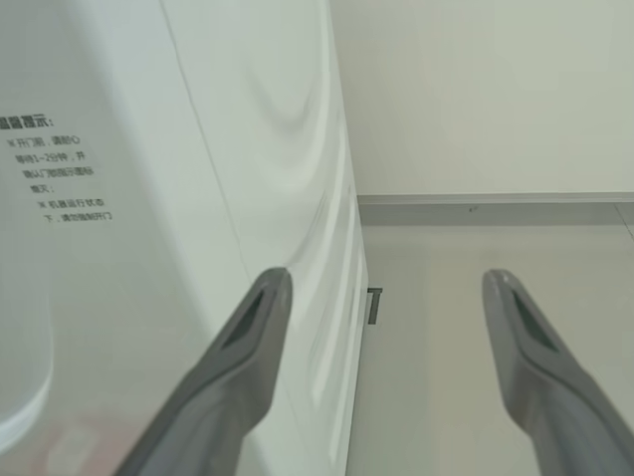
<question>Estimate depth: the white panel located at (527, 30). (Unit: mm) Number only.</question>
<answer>645</answer>
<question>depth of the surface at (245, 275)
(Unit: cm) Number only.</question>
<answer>27.3</answer>
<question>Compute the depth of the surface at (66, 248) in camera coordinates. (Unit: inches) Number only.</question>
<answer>8.3</answer>
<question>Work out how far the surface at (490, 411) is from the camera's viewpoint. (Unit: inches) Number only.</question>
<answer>22.0</answer>
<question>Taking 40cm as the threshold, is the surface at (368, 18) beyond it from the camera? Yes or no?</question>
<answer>Yes.</answer>
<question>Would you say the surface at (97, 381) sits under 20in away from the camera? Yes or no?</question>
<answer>Yes.</answer>
